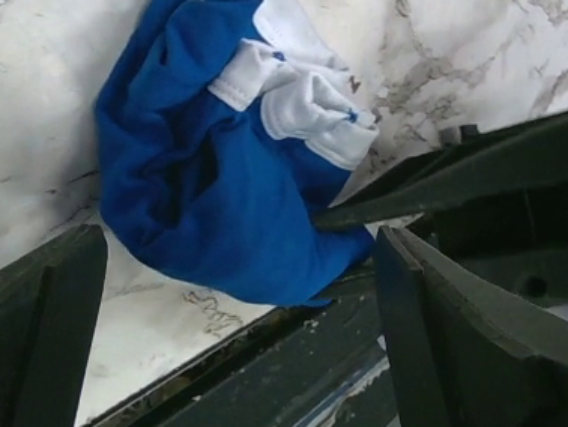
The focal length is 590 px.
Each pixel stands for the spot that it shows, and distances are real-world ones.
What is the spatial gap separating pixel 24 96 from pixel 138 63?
34 mm

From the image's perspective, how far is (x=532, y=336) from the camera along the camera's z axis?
0.080 meters

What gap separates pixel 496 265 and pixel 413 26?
0.134m

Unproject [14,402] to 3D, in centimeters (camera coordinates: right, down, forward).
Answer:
(-4.4, 3.1, 9.6)

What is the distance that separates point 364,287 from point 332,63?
84 mm

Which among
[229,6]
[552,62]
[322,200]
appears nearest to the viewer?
[229,6]

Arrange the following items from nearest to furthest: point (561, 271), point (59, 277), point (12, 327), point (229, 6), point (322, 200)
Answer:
point (12, 327) → point (59, 277) → point (229, 6) → point (561, 271) → point (322, 200)

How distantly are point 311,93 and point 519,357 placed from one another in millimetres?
134

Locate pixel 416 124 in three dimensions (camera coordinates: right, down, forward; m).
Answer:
(0.071, -0.048, 0.314)

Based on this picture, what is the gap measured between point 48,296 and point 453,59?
0.272 meters

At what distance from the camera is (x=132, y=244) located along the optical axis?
168mm

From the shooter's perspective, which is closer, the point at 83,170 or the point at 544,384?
the point at 544,384

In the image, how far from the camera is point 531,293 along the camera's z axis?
20.6 cm

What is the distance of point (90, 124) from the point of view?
0.564 feet

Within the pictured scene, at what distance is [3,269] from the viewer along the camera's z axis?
0.356 feet

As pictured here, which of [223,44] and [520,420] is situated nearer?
[520,420]

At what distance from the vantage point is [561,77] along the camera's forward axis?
457 millimetres

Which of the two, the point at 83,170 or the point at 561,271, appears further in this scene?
the point at 561,271

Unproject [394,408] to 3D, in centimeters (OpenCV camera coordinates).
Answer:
(7.2, 12.7, 39.8)

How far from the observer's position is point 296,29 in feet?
0.642

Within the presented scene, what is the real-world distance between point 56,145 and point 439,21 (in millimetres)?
213

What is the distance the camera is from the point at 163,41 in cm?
16.5

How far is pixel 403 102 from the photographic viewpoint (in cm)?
29.7
